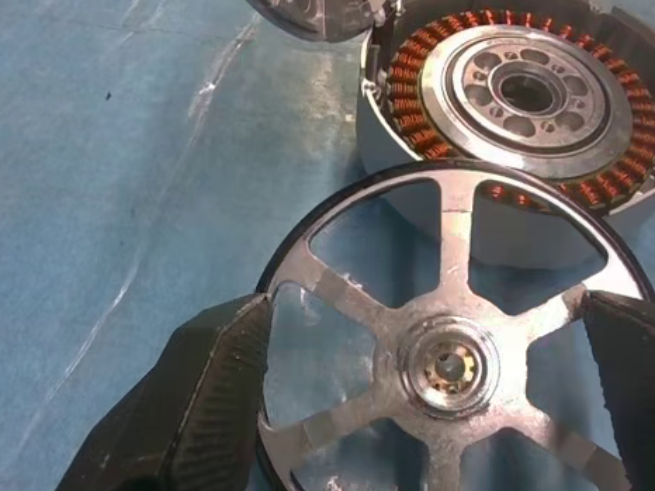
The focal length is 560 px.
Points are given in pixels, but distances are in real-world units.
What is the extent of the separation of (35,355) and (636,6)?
25.8cm

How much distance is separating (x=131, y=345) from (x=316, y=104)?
0.316 ft

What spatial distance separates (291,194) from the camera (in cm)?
16.6

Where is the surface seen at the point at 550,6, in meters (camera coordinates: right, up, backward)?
(0.070, 0.075, -0.168)

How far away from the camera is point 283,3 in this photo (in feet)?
0.409

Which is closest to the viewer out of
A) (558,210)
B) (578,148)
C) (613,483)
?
(613,483)

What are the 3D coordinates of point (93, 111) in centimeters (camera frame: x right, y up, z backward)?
(-7.4, 4.2, -18.1)

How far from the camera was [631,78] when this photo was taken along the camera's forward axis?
0.156m

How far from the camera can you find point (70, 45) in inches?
7.77

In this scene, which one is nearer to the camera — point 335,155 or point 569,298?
point 569,298

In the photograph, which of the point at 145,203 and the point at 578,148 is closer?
the point at 578,148

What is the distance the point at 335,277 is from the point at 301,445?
1.33 inches

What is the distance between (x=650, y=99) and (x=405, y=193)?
0.257 feet

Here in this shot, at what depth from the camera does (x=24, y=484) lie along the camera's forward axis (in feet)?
0.408

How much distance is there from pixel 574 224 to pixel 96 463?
0.100m

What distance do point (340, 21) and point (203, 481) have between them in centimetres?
11.4

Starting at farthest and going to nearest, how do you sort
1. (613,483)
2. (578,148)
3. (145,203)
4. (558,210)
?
1. (145,203)
2. (578,148)
3. (558,210)
4. (613,483)

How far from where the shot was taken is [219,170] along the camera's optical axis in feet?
0.556

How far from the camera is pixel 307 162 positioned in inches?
6.80

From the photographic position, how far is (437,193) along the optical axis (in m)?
0.119

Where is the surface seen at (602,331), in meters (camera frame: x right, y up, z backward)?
(0.049, -0.015, -0.094)

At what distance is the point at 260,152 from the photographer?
174 millimetres

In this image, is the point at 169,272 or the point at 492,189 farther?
the point at 169,272
